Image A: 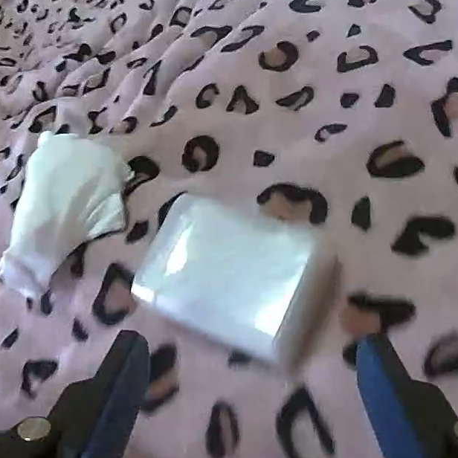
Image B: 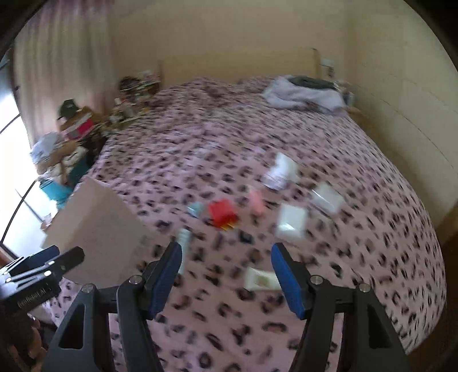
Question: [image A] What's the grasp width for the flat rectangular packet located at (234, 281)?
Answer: around 64 mm

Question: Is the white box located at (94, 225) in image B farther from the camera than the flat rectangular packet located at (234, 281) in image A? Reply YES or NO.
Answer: YES

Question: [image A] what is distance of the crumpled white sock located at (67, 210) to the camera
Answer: around 274 mm

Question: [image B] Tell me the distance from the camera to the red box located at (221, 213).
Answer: around 393 mm

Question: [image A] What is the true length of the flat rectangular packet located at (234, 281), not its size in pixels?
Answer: around 91 mm

